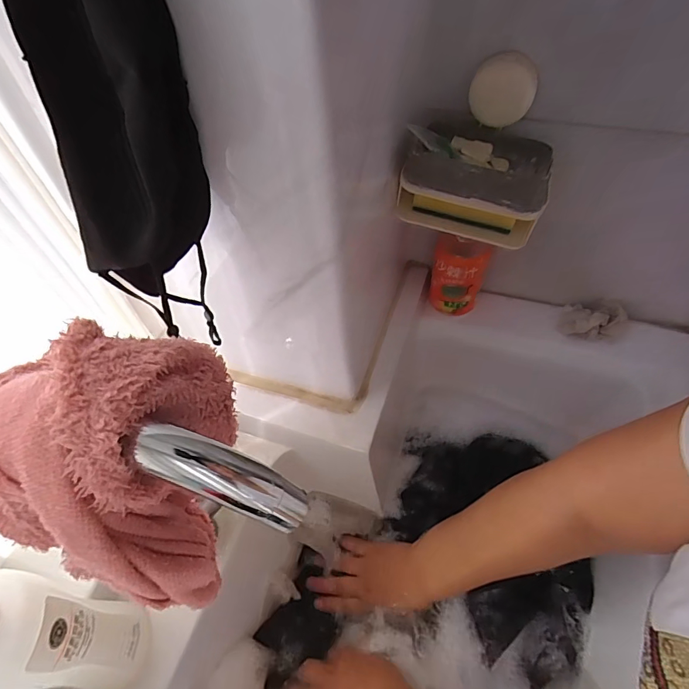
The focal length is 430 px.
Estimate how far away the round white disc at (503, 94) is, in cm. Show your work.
Edge pixels: (502, 52), (502, 128)
Actual size ≈ 6.6 cm
Size in pixels = 128 − 52 = 76 px
Depth = focal length × actual size ÷ size in pixels = 430 × 6.6 ÷ 76 = 37.3 cm
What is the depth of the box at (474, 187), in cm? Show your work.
Edge pixels: (403, 161), (547, 202)
Actual size ≈ 14.1 cm
Size in pixels = √((547 − 403)² + (202 − 161)²) = 150 px
Depth = focal length × actual size ÷ size in pixels = 430 × 14.1 ÷ 150 = 40.4 cm
